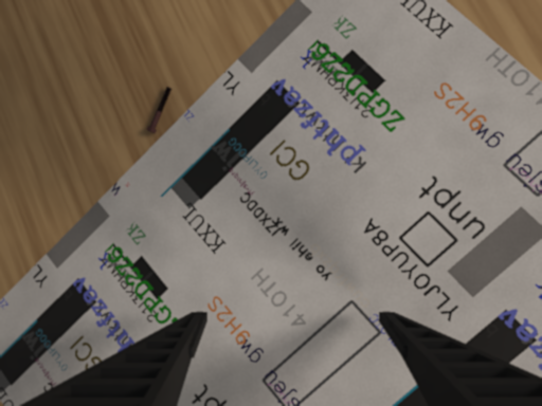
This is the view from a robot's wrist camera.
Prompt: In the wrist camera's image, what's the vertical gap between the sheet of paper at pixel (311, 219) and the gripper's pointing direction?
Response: It's 0.036 metres up.

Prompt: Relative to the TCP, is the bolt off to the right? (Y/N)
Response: N

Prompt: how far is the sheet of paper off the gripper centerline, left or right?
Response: 0.010 metres to the right, approximately.

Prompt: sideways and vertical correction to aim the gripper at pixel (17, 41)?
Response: Slide 0.151 metres to the left and 0.128 metres up.

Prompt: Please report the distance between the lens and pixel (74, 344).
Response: It's 0.206 metres away.

